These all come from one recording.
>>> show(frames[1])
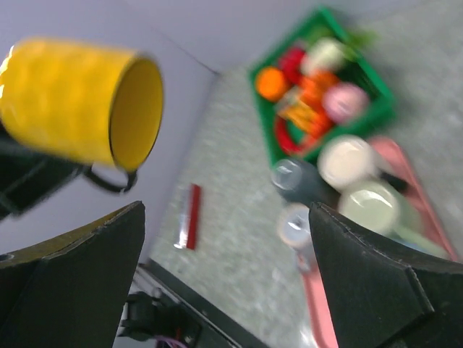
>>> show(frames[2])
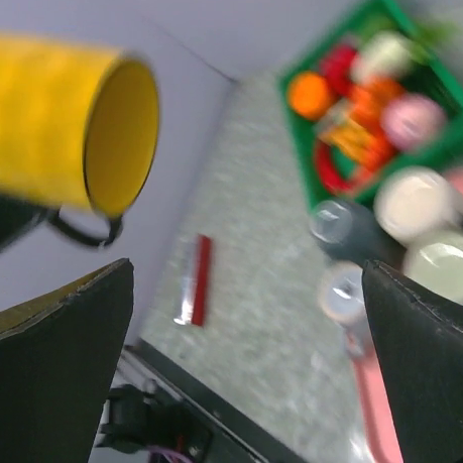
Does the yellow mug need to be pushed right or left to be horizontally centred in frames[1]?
right
